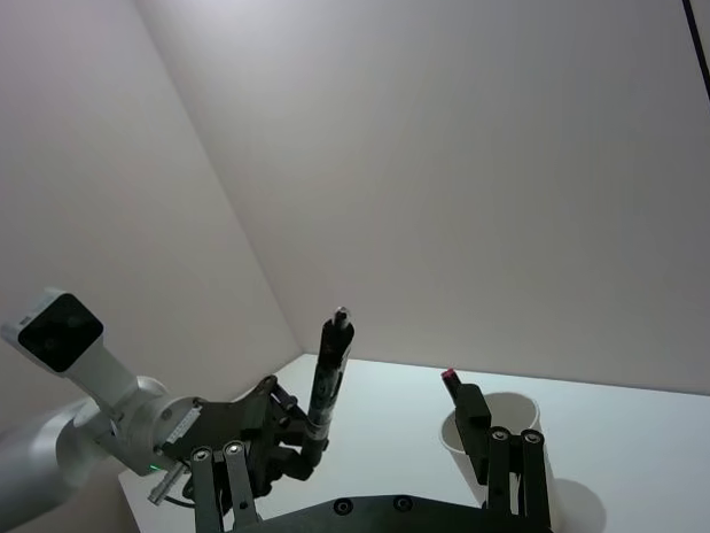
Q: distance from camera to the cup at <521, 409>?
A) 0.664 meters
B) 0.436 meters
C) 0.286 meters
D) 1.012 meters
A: B
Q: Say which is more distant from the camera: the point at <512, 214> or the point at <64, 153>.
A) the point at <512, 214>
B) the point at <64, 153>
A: B
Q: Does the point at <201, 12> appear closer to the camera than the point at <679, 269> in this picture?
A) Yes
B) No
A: B
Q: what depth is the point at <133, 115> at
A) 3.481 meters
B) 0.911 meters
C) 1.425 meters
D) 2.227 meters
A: B
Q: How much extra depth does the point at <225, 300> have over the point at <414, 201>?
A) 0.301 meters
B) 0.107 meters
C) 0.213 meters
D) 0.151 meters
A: A
